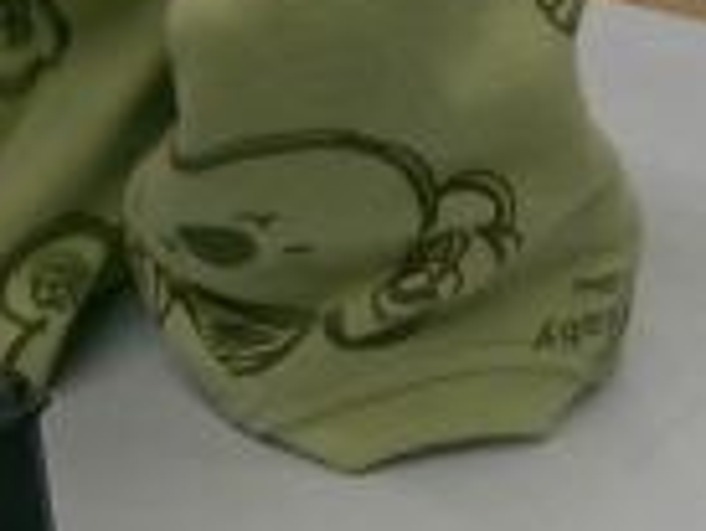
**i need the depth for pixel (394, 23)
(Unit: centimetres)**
20.3 centimeters

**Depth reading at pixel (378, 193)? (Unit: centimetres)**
22.0 centimeters

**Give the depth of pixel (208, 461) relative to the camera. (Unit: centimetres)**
23.1 centimeters

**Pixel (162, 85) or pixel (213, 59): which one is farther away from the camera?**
Pixel (162, 85)

